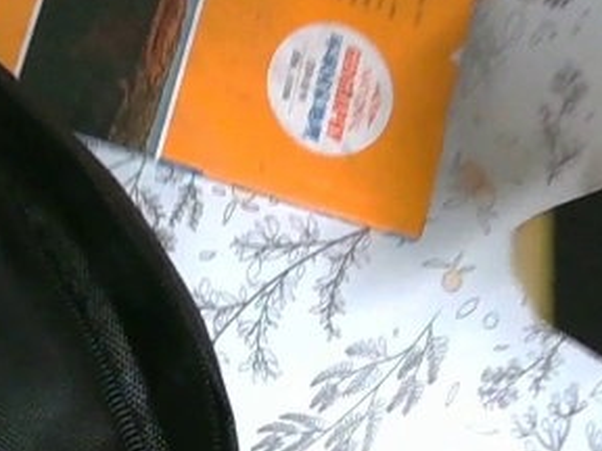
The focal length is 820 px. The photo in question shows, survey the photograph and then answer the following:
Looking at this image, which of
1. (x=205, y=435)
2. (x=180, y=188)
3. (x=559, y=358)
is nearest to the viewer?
(x=205, y=435)

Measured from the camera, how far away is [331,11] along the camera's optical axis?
1.033 ft

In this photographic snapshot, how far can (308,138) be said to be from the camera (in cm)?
30.4

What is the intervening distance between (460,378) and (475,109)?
0.355ft

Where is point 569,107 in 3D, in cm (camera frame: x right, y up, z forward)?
(11.2, 4.9, 35.2)

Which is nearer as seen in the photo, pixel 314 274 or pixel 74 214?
pixel 74 214

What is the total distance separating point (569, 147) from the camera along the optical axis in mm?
349

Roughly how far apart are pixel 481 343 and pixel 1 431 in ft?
0.65

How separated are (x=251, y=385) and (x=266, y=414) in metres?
0.01

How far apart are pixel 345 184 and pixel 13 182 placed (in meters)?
0.15

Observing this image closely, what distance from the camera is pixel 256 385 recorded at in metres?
0.29

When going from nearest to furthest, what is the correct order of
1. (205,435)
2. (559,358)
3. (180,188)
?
(205,435), (180,188), (559,358)

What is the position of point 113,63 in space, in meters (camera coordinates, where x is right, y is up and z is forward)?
(-0.066, 0.056, 0.283)

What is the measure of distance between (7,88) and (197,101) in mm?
115

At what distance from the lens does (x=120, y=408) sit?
18.4 centimetres

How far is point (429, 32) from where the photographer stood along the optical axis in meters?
0.33

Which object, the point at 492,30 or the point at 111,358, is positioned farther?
the point at 492,30

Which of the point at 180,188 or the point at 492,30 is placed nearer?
the point at 180,188

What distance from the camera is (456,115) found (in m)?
0.33

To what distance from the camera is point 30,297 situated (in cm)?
18.5

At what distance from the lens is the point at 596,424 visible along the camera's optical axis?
335 millimetres

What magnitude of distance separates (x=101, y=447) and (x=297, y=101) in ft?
0.53

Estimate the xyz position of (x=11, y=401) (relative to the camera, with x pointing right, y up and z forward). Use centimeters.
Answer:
(-6.7, -4.1, 18.4)
